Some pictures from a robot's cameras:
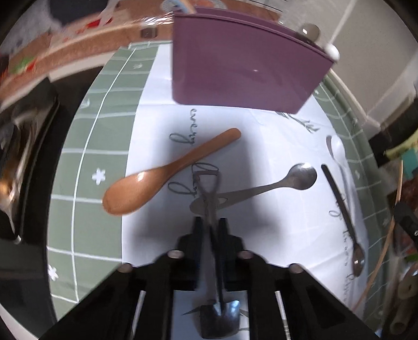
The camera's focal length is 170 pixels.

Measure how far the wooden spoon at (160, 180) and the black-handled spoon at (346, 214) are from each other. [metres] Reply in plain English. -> The distance separating the wooden spoon at (160, 180) and the black-handled spoon at (346, 214) is roughly 0.221 m.
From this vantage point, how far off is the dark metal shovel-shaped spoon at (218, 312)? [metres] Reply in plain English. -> The dark metal shovel-shaped spoon at (218, 312) sits 0.094 m from the camera.
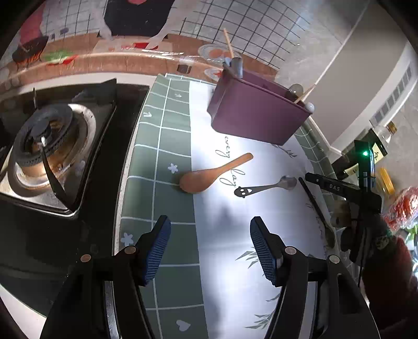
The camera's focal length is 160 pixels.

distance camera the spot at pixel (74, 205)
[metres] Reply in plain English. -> The image puts the spot at pixel (74, 205) at a depth of 0.124 m.
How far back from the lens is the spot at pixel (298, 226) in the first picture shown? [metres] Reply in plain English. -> Relative to the camera, the spot at pixel (298, 226) in the first picture shown sits at a depth of 0.138 m.
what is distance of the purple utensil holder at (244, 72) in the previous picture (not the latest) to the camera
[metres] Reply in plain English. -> Looking through the camera, the purple utensil holder at (244, 72) in the previous picture (not the latest) is about 0.144 m away.
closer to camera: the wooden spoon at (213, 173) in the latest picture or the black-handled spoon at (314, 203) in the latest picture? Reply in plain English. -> Weighing the wooden spoon at (213, 173) in the latest picture against the black-handled spoon at (314, 203) in the latest picture for camera distance, the nearer is the wooden spoon.
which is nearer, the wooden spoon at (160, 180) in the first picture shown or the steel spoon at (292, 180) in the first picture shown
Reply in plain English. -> Between the wooden spoon at (160, 180) in the first picture shown and the steel spoon at (292, 180) in the first picture shown, the one more in the foreground is the wooden spoon.
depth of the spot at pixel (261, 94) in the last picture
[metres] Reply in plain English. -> From the lens, the spot at pixel (261, 94) in the last picture is about 0.213 m away.
